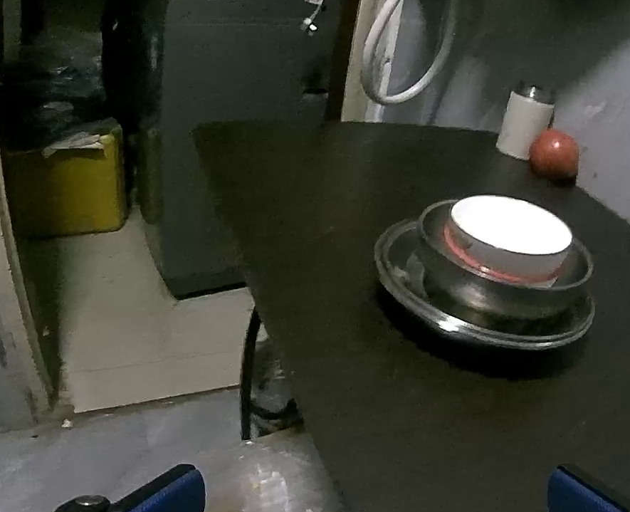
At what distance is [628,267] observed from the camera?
0.488 m

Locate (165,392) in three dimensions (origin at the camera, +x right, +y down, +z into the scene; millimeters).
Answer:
(-375, 325, 1253)

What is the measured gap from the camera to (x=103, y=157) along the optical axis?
166.6 centimetres

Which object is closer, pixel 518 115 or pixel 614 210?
pixel 614 210

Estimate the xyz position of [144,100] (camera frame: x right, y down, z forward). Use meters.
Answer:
(-0.477, -0.441, 1.392)

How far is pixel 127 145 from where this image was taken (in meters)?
1.793

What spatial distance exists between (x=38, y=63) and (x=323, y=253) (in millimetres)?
1677

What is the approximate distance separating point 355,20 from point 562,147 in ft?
1.669

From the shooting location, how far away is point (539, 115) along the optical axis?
69.5 cm

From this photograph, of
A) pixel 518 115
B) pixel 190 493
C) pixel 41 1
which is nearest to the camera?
pixel 190 493

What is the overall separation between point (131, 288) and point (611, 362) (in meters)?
1.472

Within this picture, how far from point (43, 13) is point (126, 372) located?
4.444 feet

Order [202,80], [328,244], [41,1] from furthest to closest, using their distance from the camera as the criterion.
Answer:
[41,1], [202,80], [328,244]

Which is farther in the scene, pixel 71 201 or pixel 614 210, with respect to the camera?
pixel 71 201

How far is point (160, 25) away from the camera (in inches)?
45.41

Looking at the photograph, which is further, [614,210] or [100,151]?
[100,151]

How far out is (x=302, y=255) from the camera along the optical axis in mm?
425

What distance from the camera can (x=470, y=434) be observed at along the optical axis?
11.07 inches

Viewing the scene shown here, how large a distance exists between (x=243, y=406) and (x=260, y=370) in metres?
0.077

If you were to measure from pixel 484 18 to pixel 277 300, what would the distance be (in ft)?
2.343

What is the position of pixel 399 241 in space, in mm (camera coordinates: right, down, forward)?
(64, -12, 402)

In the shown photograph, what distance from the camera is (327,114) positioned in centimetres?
114.5

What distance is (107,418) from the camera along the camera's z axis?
45.79 inches
